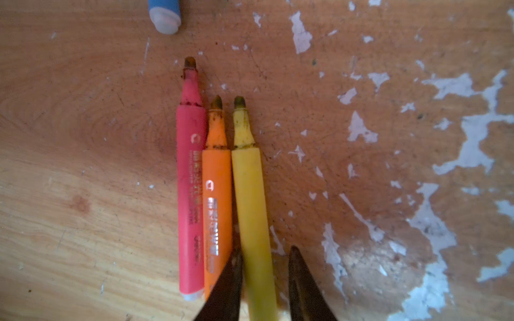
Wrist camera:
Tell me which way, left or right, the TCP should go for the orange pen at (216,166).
left
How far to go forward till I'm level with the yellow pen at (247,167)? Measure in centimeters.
~1.5 cm
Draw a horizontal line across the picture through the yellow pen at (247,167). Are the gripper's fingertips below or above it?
below
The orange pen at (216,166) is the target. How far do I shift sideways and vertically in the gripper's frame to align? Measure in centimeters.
2.2 cm to the left, then 4.1 cm up
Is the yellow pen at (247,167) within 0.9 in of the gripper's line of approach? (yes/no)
no
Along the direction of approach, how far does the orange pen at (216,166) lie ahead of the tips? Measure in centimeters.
~1.9 cm
